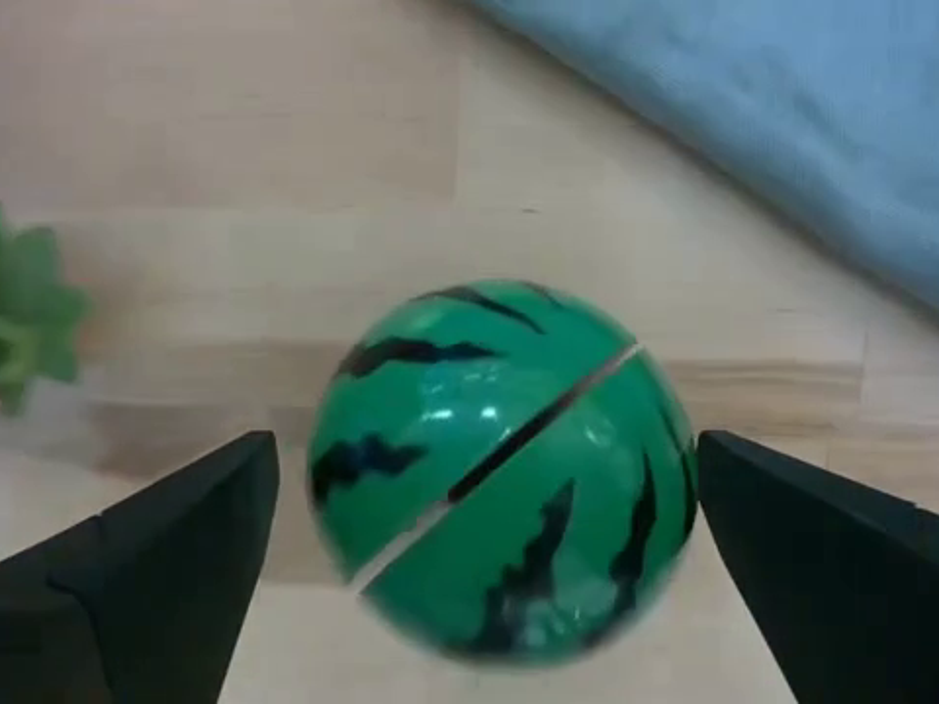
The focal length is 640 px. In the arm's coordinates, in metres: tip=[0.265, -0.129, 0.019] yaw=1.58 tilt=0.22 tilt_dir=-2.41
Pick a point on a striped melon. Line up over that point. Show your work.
Striped melon: at (501, 466)
Where the gripper would land: (508, 458)
Offset right in the picture ≈ 0.001 m
Offset up in the picture ≈ 0.007 m
Picture right, in the arm's axes = (cos(yaw), sin(yaw)) = (cos(1.58), sin(1.58)) = (-0.009, 1.000)
Picture up, in the arm's axes = (-sin(yaw), cos(yaw)) = (-1.000, -0.009)
Move = offset right × picture right + offset up × picture up = 0.001 × (-0.009, 1.000) + 0.007 × (-1.000, -0.009) = (-0.007, 0.001) m
Target = tip + move = (0.265, -0.129) + (-0.007, 0.001) = (0.258, -0.128) m
Distance to move = √((-0.007)² + 0.001²) = 0.007 m
Already lined up (within 0.02 m)? 0.007 < 0.02, so yes
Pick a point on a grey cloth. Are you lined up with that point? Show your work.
Grey cloth: at (840, 137)
Where the gripper would land: (508, 458)
Offset right in the picture ≈ 0.056 m
Offset up in the picture ≈ 0.053 m
Picture right, in the arm's axes = (cos(yaw), sin(yaw)) = (cos(1.58), sin(1.58)) = (-0.009, 1.000)
Picture up, in the arm's axes = (-sin(yaw), cos(yaw)) = (-1.000, -0.009)
Move = offset right × picture right + offset up × picture up = 0.056 × (-0.009, 1.000) + 0.053 × (-1.000, -0.009) = (-0.054, 0.056) m
Target = tip + move = (0.265, -0.129) + (-0.054, 0.056) = (0.211, -0.073) m
Distance to move = √((-0.054)² + 0.056²) = 0.078 m
Lined up (within 0.02 m)? 0.078 ≥ 0.02, so no
